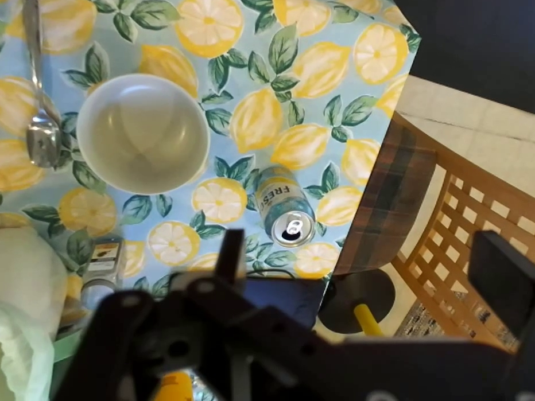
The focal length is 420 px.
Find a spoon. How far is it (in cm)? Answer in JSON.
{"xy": [35, 79], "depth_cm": 48.1}
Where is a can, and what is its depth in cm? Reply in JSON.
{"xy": [285, 203], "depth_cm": 51.1}
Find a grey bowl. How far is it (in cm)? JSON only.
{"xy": [143, 133], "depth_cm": 53.3}
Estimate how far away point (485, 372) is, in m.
0.086
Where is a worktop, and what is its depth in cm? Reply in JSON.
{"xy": [223, 148], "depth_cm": 57.2}
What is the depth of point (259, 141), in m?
0.578
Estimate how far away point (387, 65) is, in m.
0.567
